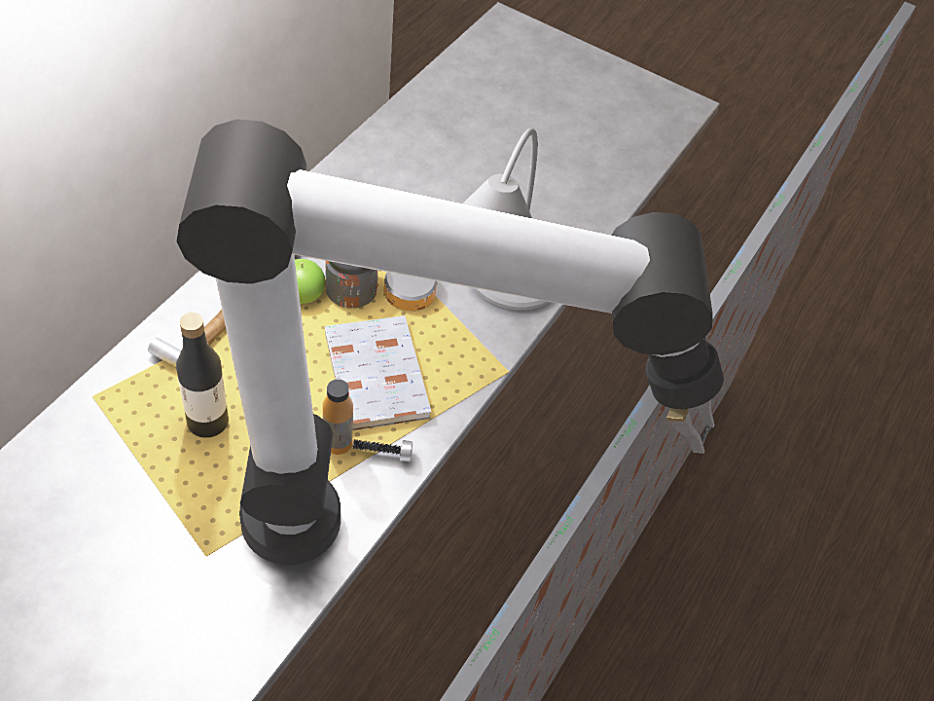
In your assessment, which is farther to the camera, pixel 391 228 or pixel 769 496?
pixel 769 496

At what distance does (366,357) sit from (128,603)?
1.626ft

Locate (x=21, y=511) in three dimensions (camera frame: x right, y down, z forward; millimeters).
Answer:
(-605, 219, 1485)

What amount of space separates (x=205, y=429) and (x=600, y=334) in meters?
1.413

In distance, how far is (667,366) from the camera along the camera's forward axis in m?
1.209

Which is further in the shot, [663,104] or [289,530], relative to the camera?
[663,104]

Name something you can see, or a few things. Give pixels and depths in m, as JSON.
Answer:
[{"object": "book", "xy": [378, 371], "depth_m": 1.660}, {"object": "bolt", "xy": [387, 448], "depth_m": 1.576}]

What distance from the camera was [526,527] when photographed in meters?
2.418

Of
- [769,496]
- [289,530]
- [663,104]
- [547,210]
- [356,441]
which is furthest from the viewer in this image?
[769,496]

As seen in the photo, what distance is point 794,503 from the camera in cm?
252.2

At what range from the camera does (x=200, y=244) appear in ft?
3.254

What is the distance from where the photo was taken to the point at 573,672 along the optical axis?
2.225 m

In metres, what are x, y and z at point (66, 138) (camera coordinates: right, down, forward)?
(-0.641, -0.339, 1.750)

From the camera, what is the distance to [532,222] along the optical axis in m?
1.102

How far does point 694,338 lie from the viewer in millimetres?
1155

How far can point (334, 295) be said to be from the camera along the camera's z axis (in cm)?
173.4

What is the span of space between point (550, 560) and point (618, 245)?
1.097 feet

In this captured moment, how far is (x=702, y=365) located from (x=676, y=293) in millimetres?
148
